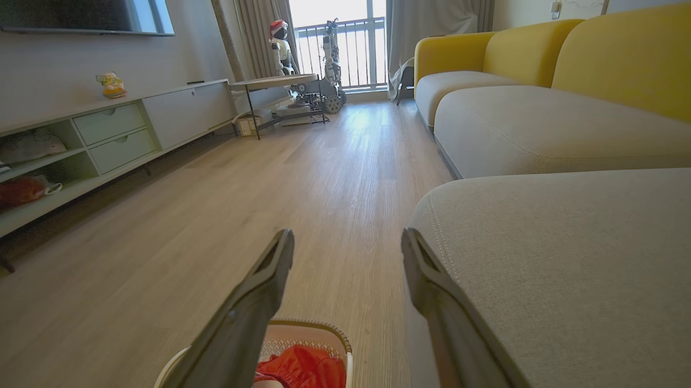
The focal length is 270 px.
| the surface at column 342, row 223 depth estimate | 40.5 inches |
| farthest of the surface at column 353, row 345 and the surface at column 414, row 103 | the surface at column 414, row 103 |
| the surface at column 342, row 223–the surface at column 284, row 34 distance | 105.8 inches |
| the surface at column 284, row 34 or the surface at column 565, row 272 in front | the surface at column 565, row 272 |
